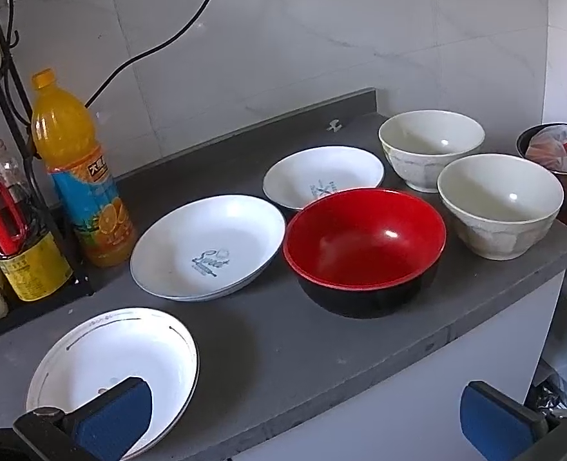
### Of point x=466, y=83 and point x=294, y=169, which sits deeper in the scene?
point x=466, y=83

### Which sits further from the lens, point x=516, y=115 or point x=500, y=22?
point x=516, y=115

### Please compare point x=185, y=189 and point x=554, y=62 and say which is nearer to the camera.
point x=185, y=189

### Please tell me the depth of point x=67, y=241 as seen from the camera. Roughly is fine.
about 60 centimeters

### Between point x=554, y=62 and point x=185, y=189, how far is it? Roughly is fine.
about 93 centimeters

### Checking: how far is point x=294, y=169 from point x=466, y=83? Roughly is fine.
about 51 centimeters

